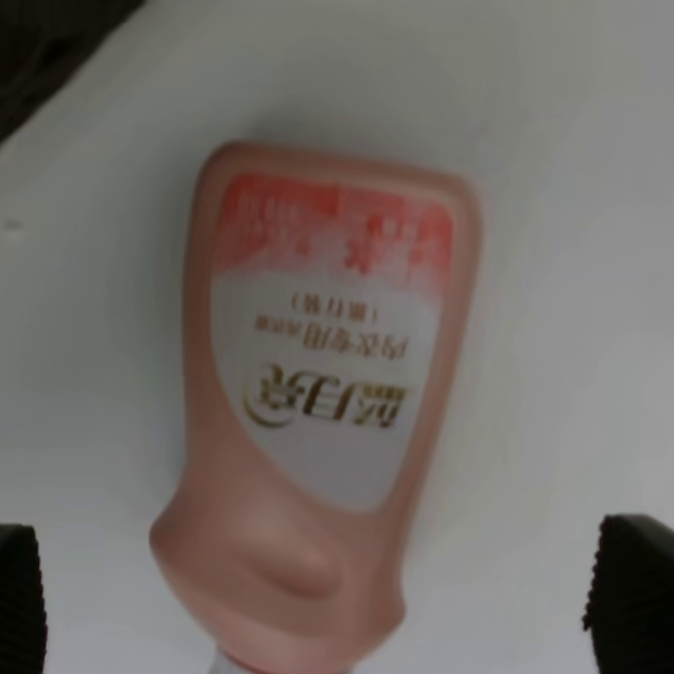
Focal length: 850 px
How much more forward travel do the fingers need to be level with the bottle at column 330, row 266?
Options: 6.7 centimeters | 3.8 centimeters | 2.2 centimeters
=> 3.8 centimeters
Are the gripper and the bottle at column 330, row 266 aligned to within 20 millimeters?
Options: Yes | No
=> No
